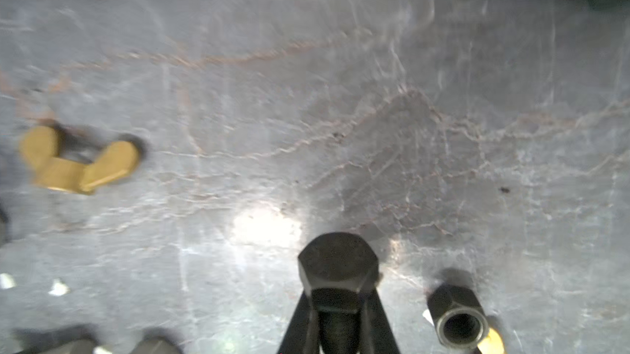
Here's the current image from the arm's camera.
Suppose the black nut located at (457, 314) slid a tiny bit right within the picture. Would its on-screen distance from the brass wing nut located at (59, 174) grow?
yes
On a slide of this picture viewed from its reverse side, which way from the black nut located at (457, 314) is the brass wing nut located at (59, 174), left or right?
right
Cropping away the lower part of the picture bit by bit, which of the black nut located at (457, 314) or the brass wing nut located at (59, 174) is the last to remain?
the brass wing nut
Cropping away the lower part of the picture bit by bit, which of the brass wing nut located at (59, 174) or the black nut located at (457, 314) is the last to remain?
the brass wing nut
